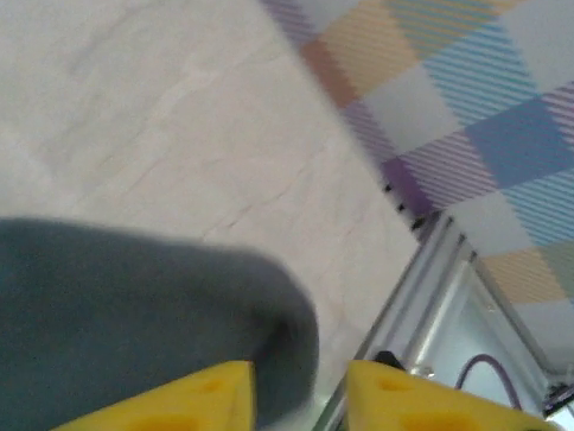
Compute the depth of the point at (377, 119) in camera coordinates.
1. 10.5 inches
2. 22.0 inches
2
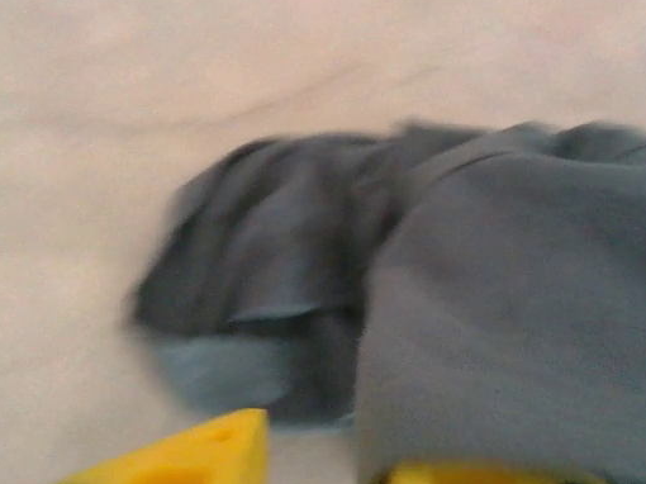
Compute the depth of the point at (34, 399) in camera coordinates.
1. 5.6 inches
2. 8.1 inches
2
